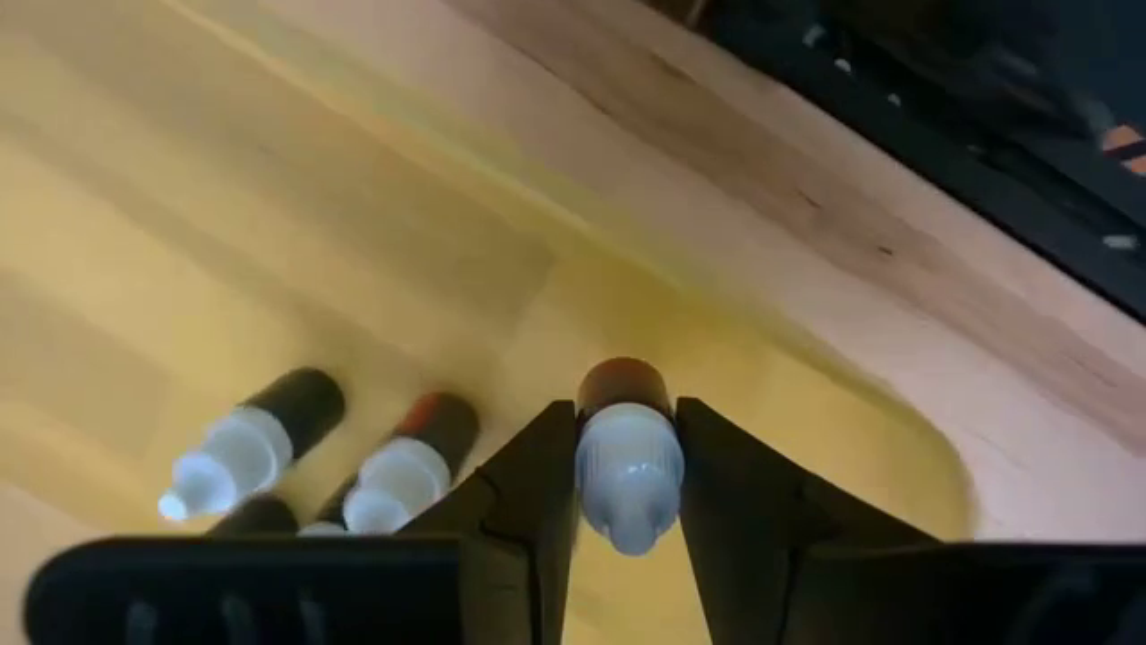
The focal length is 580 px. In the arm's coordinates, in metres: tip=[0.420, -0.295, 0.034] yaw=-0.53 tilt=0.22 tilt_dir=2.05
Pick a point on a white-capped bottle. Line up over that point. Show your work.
White-capped bottle: at (625, 457)
Where the gripper would land: (631, 429)
Error right in the picture ~ 0.002 m
Error up in the picture ~ 0.007 m (measured parallel to the ground, though from here the point appears below the landing spot)
Picture right, in the arm's axes = (cos(yaw), sin(yaw)) = (cos(-0.53), sin(-0.53)) = (0.863, -0.506)
Picture up, in the arm's axes = (-sin(yaw), cos(yaw)) = (0.506, 0.863)
Move = error right * picture right + error up * picture up = 0.002 * (0.863, -0.506) + 0.007 * (0.506, 0.863) = (0.005, 0.005) m
Goal = tip + move = (0.420, -0.295) + (0.005, 0.005) = (0.425, -0.290) m
Length of the move = sqrt(0.005**2 + 0.005**2) = 0.007 m
Lined up already (within 0.02 m)? 0.007 < 0.02, so yes
